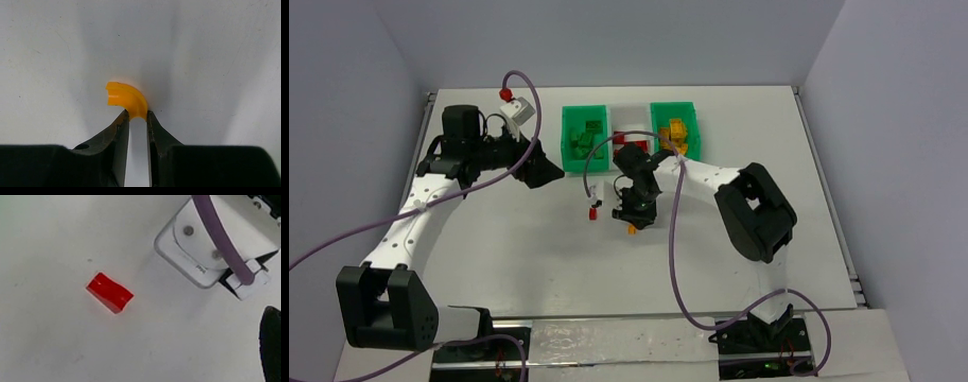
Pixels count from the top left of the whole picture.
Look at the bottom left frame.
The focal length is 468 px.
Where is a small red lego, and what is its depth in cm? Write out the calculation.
Pixel: (110, 292)
Opposite edges: (92, 278), (126, 305)
Span in the image = √((126 − 92)² + (305 − 278)²) = 43 px
Physical span ≈ 3.3 cm
Distance from the camera = focal length × physical span / span in the image = 468 × 3.3 / 43 = 35.9 cm
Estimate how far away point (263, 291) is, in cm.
41.8
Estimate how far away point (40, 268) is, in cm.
35.8
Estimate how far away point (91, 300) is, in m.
0.364
